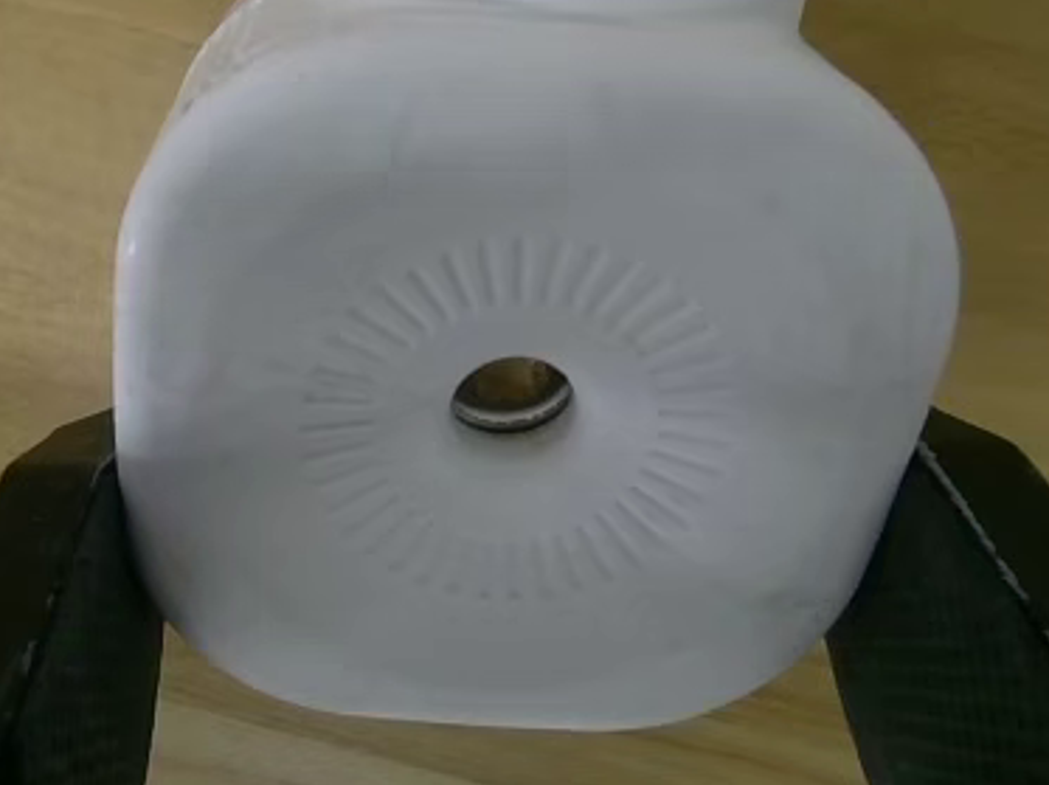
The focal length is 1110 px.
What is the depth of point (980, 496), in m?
0.074
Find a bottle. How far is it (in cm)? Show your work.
Position in the image: (535, 299)
Edges: (141, 178), (952, 238)
Apparent span = sqrt((952 - 141)^2 + (238 - 178)^2) = 813 px
Actual span: about 5.2 cm
Distance = focal length * actual span / apparent span = 1110 * 5.2 / 813 = 7.1 cm
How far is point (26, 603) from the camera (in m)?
0.068
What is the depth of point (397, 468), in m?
0.079
